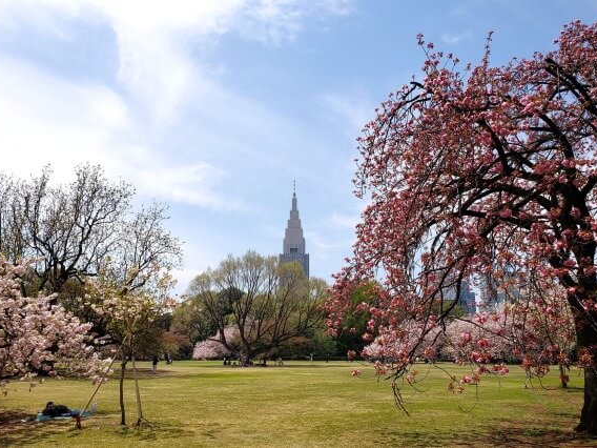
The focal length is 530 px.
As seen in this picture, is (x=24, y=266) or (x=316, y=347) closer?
(x=24, y=266)

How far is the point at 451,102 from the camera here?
36.7 feet

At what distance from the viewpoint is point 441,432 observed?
568 inches

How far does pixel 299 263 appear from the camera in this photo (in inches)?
2904

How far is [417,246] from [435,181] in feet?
4.95

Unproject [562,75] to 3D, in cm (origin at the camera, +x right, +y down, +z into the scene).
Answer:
(655, -368, 1317)

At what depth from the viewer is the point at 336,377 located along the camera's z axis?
40020 millimetres

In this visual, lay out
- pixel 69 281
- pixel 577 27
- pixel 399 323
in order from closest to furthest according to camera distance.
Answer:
pixel 399 323
pixel 577 27
pixel 69 281

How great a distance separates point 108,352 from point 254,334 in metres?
24.6

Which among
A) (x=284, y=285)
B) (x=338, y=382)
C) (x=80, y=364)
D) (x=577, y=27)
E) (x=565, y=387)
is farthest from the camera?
(x=284, y=285)

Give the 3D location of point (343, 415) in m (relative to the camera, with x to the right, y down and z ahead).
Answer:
(1.51, 6.49, 17.87)

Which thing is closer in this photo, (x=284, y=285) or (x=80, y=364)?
(x=80, y=364)

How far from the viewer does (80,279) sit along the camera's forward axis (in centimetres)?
4281

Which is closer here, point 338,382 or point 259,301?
point 338,382

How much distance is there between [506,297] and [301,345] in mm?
64848

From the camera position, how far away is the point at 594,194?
1540 cm

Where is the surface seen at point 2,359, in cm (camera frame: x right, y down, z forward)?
(-891, 407, 1574)

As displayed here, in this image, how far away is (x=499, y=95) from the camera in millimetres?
11965

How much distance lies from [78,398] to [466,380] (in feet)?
63.4

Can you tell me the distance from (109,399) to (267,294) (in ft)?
165

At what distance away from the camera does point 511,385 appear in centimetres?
3171

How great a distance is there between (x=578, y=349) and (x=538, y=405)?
1040 cm

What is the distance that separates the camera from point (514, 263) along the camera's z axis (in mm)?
10586
